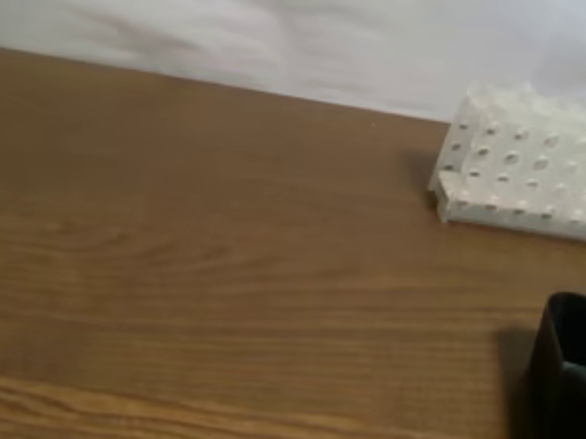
* **distance from camera to the point at (x=241, y=338) (cm):** 35.3
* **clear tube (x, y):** not in this picture
* **the rack at (x=569, y=167) ↔ the point at (x=167, y=356) distance (cm):** 32.1
